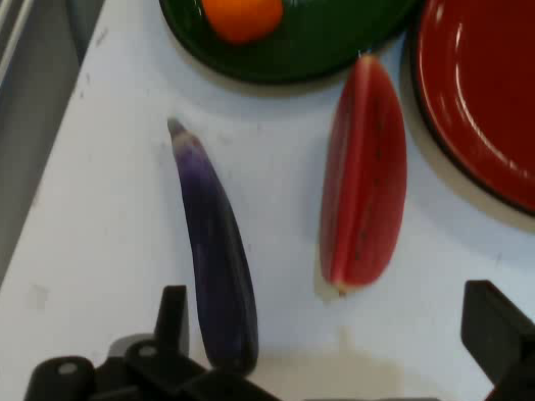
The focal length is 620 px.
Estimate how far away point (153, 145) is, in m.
0.522
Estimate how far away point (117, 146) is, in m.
0.533
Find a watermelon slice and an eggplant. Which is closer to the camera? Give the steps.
Watermelon slice: pixel (366, 176), depth ≈ 39.3 cm
Eggplant: pixel (214, 246), depth ≈ 45.5 cm
Comparison: 39.3 < 45.5
Closer to the camera: watermelon slice
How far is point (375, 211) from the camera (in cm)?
39.9
